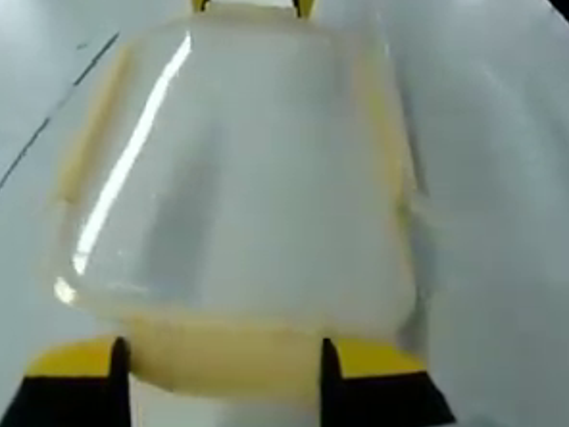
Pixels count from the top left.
more distant: the spot at 491,66 or the spot at 564,125 = spot at 491,66
relative depth the spot at 439,0 wrt the spot at 25,212 (centimetres) = 15.7
distance between the spot at 260,347 and the spot at 494,56 (centimetres) = 34.4
proximity winner the spot at 122,349 vs the spot at 494,56 = spot at 122,349
point-to-point distance the spot at 439,0–the spot at 25,212 (centimetres) = 47.0
the spot at 260,347 distance to camera (centimetres) = 11.6
point-to-point distance the spot at 564,125–the spot at 491,66 (centimetres) = 9.1
